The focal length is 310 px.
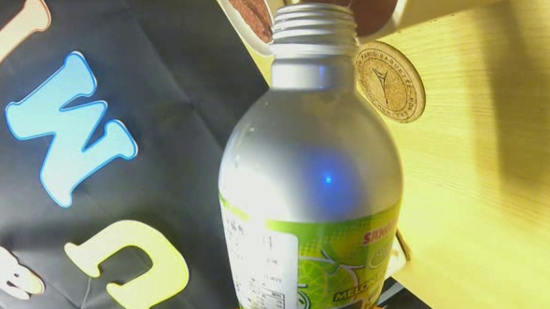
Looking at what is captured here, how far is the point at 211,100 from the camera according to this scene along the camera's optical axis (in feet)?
2.298

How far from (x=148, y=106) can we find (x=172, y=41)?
187 mm

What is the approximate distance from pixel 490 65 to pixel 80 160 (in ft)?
2.673

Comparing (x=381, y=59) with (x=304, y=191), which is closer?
(x=304, y=191)

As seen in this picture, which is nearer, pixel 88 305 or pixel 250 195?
pixel 250 195

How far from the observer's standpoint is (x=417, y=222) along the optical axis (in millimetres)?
413

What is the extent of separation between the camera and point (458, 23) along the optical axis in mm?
169

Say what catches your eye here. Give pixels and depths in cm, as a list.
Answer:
- silver bottle [310,164]: 7.7 cm
- round wooden coaster [390,83]: 28.2 cm
- small white dish [245,0]: 41.4 cm

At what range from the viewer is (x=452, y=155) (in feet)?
0.869

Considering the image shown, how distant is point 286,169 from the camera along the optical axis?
78 mm

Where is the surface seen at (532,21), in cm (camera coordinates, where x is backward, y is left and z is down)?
(-11.5, -14.4, -10.0)

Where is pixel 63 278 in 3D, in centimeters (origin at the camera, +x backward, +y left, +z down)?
(-69.1, 66.0, 39.0)

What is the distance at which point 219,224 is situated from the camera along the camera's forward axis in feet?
2.438

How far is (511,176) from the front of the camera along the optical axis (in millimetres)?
204

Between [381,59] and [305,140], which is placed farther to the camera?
[381,59]

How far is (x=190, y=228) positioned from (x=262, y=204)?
0.712 meters

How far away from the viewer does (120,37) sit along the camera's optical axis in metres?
0.637

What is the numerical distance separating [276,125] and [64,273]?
3.159ft
